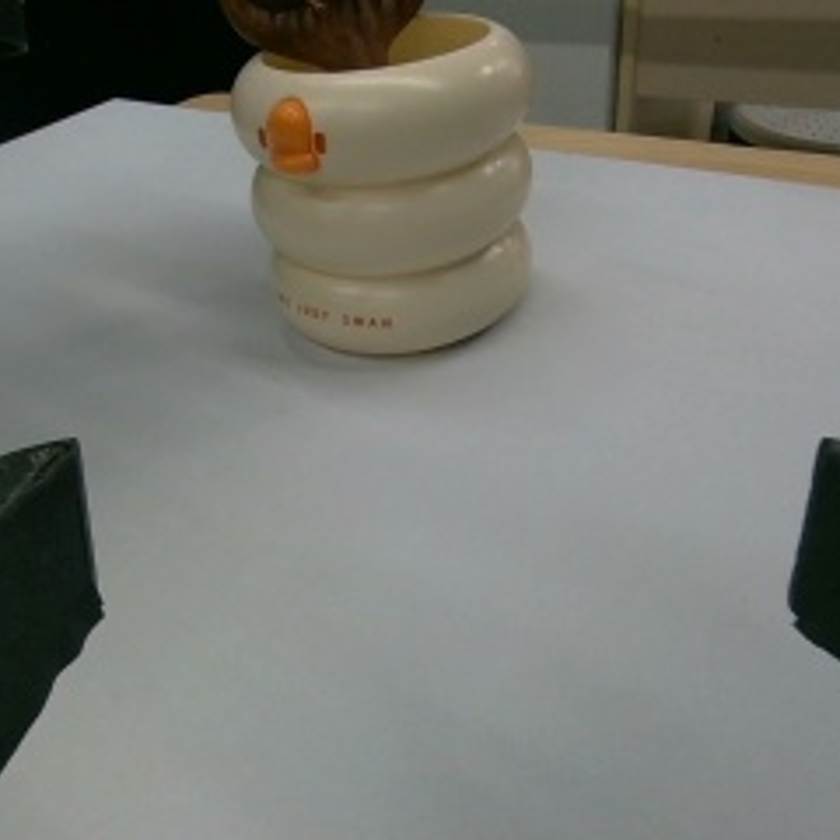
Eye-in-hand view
[INFO] the cup span across: 98 millimeters.
